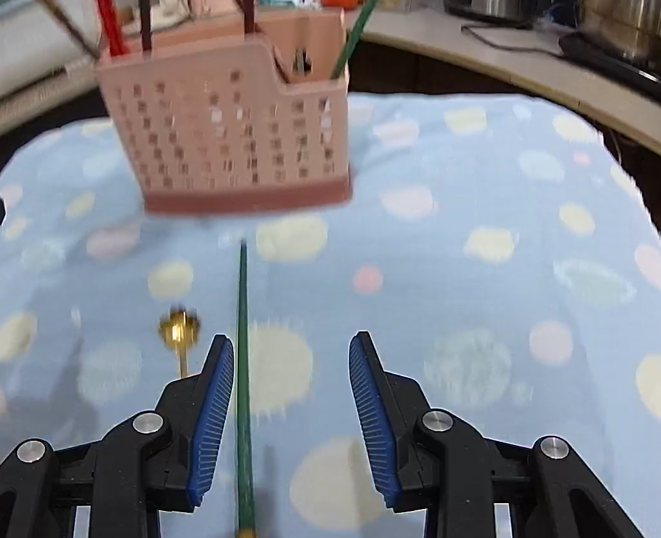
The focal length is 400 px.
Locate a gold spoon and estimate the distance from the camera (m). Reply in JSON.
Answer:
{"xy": [180, 331], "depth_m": 0.236}

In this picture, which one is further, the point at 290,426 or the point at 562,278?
the point at 562,278

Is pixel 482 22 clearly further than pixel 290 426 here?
Yes

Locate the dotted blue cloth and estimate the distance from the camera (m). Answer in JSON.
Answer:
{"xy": [513, 280], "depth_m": 0.254}

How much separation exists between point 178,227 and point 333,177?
0.440 ft

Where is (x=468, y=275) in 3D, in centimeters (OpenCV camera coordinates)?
(9.4, 0.5, 26.0)

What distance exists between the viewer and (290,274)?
10.79 inches

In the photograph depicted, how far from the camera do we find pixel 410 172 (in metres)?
0.344

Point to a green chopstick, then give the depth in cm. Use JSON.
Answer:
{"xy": [243, 415], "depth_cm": 20.4}

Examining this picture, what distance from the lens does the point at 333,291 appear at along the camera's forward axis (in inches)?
10.33

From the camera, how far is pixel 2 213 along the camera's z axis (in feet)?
0.495

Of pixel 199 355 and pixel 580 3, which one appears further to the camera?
pixel 580 3

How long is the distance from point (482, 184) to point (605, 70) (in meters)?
0.525

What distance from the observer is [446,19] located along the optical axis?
77.7cm

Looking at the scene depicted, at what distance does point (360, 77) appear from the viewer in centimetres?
90.7

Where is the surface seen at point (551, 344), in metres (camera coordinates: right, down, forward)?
(0.136, 0.047, 0.216)

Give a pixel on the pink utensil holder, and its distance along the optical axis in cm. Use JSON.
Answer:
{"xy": [238, 131], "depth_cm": 27.1}

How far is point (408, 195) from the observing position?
0.323 metres

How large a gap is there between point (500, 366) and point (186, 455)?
19.2cm

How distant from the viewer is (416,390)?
0.093 metres

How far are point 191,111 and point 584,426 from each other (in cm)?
32.1
